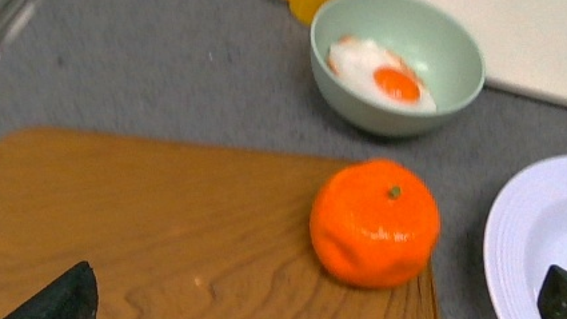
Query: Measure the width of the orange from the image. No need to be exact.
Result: About 0.08 metres.
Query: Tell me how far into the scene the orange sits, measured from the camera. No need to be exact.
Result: About 0.29 metres.
